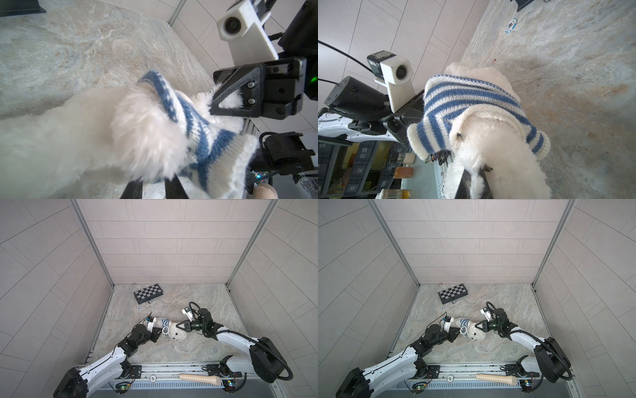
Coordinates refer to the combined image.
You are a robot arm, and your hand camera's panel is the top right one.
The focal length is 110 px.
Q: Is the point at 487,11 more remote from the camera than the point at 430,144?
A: yep
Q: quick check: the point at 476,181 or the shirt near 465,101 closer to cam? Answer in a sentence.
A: Of the point at 476,181 and the shirt near 465,101, the lower depth value goes to the point at 476,181.
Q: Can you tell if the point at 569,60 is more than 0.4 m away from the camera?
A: nope
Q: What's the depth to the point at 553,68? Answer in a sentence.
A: Seen from the camera, the point at 553,68 lies at a depth of 0.210 m.
